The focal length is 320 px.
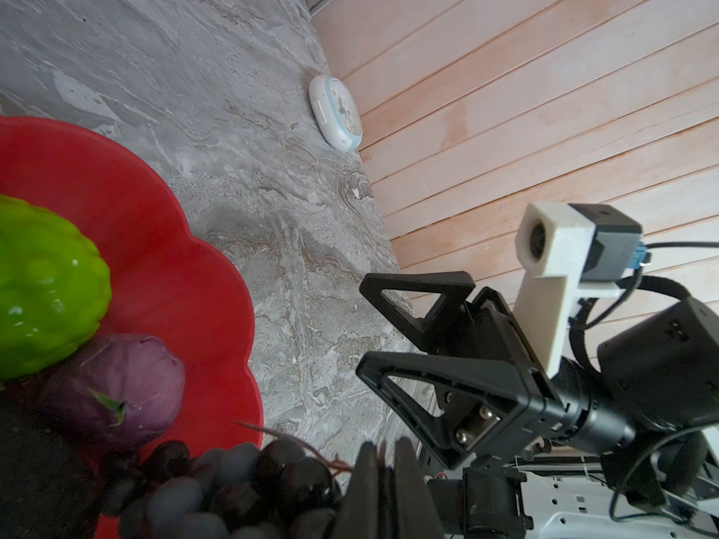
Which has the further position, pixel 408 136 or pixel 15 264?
pixel 408 136

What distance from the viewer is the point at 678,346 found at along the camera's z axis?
0.548 feet

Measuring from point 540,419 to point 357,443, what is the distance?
0.270 metres

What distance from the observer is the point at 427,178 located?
633 millimetres

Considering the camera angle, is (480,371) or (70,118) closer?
(480,371)

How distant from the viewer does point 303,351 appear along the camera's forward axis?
0.340 meters

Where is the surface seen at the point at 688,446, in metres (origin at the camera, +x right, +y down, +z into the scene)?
(0.225, 0.113, 0.195)

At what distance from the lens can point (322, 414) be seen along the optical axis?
1.115 feet

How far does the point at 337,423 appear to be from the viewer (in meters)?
0.358

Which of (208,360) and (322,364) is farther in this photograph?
(322,364)

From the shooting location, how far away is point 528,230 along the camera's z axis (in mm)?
167

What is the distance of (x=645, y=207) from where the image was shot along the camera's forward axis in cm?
50.3

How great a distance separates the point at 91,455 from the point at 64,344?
0.056 metres

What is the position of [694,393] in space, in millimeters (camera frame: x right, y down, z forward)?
(191, 66, 163)

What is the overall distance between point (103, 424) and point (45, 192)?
0.372 ft

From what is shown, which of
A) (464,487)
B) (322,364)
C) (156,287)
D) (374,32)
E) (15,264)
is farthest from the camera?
(374,32)

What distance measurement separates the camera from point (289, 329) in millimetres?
332

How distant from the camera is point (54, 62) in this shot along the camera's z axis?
0.221 meters

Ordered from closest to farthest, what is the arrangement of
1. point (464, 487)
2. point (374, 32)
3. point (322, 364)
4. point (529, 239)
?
point (529, 239) < point (322, 364) < point (464, 487) < point (374, 32)

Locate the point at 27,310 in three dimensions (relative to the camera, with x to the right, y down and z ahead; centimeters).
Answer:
(-12.2, 1.4, 12.7)

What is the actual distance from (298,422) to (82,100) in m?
0.286

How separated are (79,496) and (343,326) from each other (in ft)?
0.960

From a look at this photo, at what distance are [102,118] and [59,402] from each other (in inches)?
7.11
